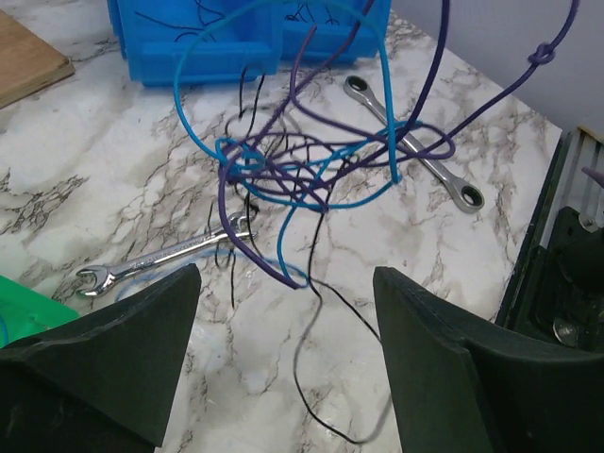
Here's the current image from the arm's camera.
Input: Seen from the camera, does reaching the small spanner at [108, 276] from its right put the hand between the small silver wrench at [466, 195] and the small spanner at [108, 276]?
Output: yes
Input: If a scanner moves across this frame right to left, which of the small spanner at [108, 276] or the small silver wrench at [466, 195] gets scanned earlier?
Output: the small silver wrench
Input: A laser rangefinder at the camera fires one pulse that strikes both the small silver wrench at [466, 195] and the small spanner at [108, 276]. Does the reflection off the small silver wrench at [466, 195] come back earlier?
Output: no
